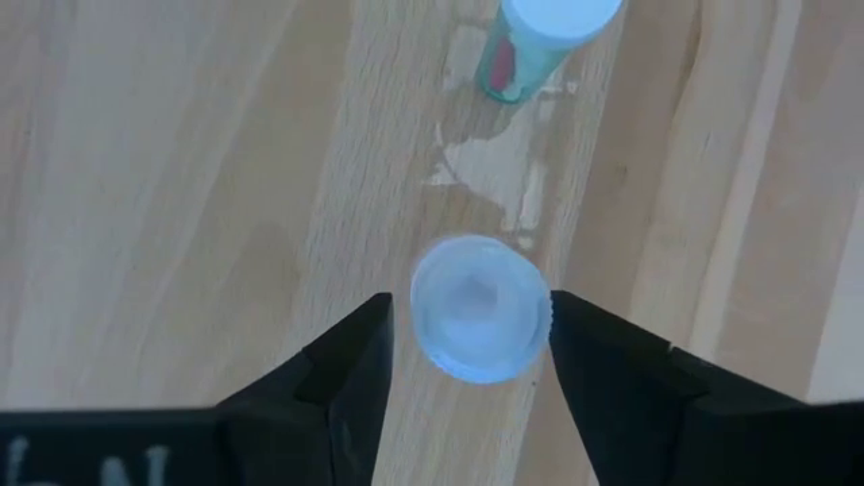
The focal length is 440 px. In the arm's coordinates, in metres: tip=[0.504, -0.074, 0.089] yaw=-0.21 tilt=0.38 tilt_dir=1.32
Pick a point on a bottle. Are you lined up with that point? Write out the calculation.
Bottle: at (481, 296)
Spot straight below the gripper: (474, 313)
Error right in the image: about 0.000 m
Error up in the image: about 0.005 m
Image right, in the arm's axes = (cos(yaw), sin(yaw)) = (cos(-0.21), sin(-0.21)) = (0.978, -0.208)
Image up, in the arm's axes = (-sin(yaw), cos(yaw)) = (0.208, 0.978)
Move = error right * image right + error up * image up = 0.000 * (0.978, -0.208) + 0.005 * (0.208, 0.978) = (0.001, 0.005) m
Goal = tip + move = (0.504, -0.074) + (0.001, 0.005) = (0.505, -0.069) m
Distance to move = sqrt(0.001^2 + 0.005^2) = 0.005 m
Lined up (within 0.02 m)? 0.005 < 0.02, so yes
